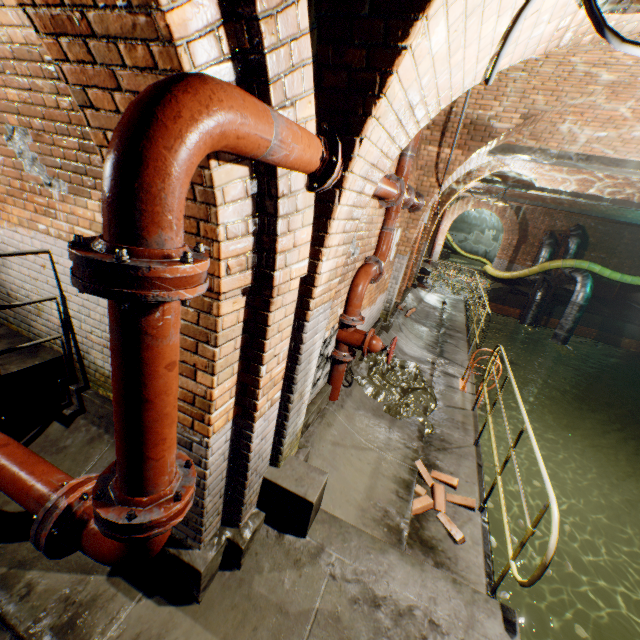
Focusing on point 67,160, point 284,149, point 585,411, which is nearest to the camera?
point 284,149

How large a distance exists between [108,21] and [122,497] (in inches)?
67.5

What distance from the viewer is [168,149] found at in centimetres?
88

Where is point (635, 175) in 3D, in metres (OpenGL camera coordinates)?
(5.21, 2.39, -5.29)

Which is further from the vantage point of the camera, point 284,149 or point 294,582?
point 294,582

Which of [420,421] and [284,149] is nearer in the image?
[284,149]

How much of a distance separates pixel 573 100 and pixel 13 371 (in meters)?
7.11

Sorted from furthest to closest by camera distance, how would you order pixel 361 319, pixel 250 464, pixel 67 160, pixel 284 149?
pixel 361 319 > pixel 67 160 > pixel 250 464 > pixel 284 149

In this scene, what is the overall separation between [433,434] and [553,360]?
13386mm

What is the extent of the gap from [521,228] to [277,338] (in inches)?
810

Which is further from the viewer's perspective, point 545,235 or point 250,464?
point 545,235

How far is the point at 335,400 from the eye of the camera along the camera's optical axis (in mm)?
4438

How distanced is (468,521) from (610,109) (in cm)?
534

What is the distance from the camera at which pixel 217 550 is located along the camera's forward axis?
248cm

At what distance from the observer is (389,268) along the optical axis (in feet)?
21.3

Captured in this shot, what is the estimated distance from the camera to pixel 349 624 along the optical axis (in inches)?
94.8

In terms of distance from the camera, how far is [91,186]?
2699mm

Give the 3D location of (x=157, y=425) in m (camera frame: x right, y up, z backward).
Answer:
(-0.60, -0.39, -1.18)

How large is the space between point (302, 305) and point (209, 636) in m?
2.49

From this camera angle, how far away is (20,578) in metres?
2.45

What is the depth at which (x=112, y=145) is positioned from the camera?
2.82 ft

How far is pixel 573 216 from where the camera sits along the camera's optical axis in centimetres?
1719

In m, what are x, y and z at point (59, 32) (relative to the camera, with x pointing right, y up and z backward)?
(-0.97, 1.07, -1.19)
